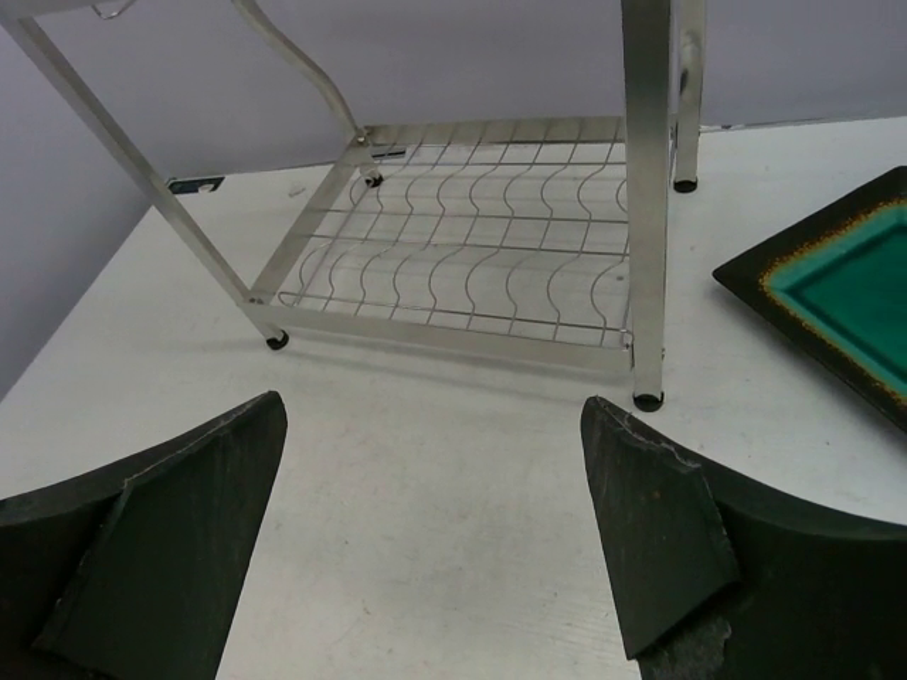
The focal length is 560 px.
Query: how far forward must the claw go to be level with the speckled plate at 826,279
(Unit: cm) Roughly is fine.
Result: 25
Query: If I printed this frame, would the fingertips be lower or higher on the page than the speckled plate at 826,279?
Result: Lower.
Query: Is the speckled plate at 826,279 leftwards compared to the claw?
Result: No.
